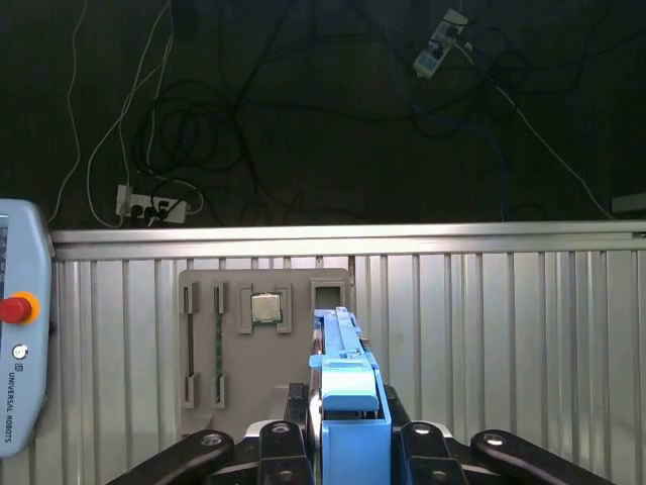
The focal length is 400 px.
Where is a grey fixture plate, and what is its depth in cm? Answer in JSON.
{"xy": [265, 332], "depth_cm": 48.3}
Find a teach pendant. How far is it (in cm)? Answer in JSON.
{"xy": [20, 332], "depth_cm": 45.1}
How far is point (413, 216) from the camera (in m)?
1.333
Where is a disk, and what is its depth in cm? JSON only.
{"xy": [347, 374], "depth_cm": 13.5}
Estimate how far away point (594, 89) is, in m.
1.346
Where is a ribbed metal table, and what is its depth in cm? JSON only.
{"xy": [505, 332], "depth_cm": 49.8}
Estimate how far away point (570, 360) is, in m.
0.500
